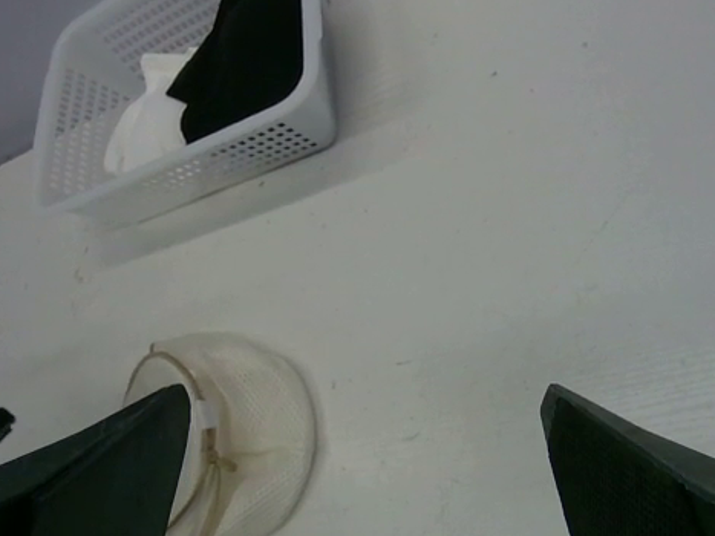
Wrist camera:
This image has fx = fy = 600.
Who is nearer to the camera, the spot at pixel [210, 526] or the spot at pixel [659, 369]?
the spot at pixel [659, 369]
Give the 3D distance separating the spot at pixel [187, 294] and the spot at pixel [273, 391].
0.171 meters
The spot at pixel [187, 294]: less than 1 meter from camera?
yes
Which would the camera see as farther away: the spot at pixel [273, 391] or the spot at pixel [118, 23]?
the spot at pixel [118, 23]
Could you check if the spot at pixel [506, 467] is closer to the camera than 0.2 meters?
no
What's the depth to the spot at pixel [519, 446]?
0.405 meters
